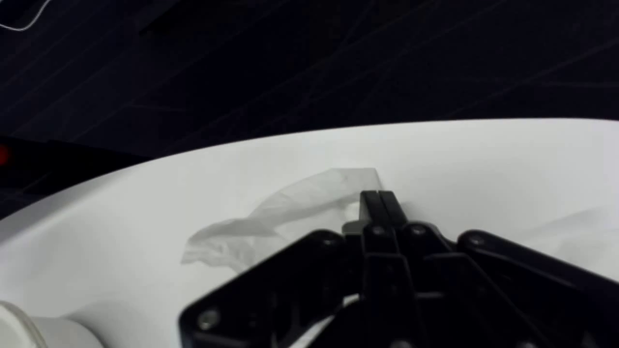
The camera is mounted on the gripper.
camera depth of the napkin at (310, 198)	0.200 m
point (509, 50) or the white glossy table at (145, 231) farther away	point (509, 50)
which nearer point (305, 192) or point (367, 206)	point (367, 206)
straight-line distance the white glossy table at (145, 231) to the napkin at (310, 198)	0.132 m
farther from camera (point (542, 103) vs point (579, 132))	point (542, 103)
